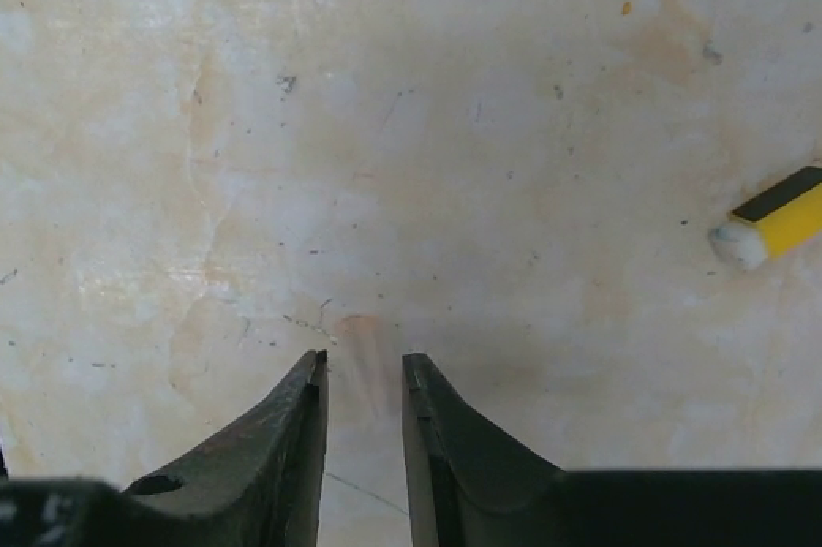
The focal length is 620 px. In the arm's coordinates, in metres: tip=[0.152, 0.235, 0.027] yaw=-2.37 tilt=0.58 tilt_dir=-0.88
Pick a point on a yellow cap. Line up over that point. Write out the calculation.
Yellow cap: pixel (802, 203)
Going straight down, the gripper lands at: (364, 328)
Error right in the image ≈ 0.104 m
Error up in the image ≈ 0.038 m
Image right, in the arm's axes = (cos(yaw), sin(yaw)) = (cos(-2.37), sin(-2.37)) = (-0.717, -0.697)
Image up, in the arm's axes = (-sin(yaw), cos(yaw)) = (0.697, -0.717)
Move = error right * image right + error up * image up = 0.104 * (-0.717, -0.697) + 0.038 * (0.697, -0.717) = (-0.048, -0.100) m
Goal = tip + move = (0.152, 0.235) + (-0.048, -0.100) = (0.104, 0.135) m
Length of the move = sqrt((-0.048)^2 + (-0.100)^2) = 0.111 m
Lined up already (within 0.02 m)? 0.111 >= 0.02, so no
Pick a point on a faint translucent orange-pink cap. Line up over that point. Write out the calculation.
Faint translucent orange-pink cap: pixel (364, 347)
Going straight down, the gripper lands at: (364, 328)
Error right in the image ≈ 0.000 m
Error up in the image ≈ -0.004 m
Image right, in the arm's axes = (cos(yaw), sin(yaw)) = (cos(-2.37), sin(-2.37)) = (-0.717, -0.697)
Image up, in the arm's axes = (-sin(yaw), cos(yaw)) = (0.697, -0.717)
Move = error right * image right + error up * image up = 0.000 * (-0.717, -0.697) + (-0.004) * (0.697, -0.717) = (-0.003, 0.003) m
Goal = tip + move = (0.152, 0.235) + (-0.003, 0.003) = (0.149, 0.238) m
Length of the move = sqrt((-0.003)^2 + 0.003^2) = 0.004 m
Lined up already (within 0.02 m)? 0.004 < 0.02, so yes
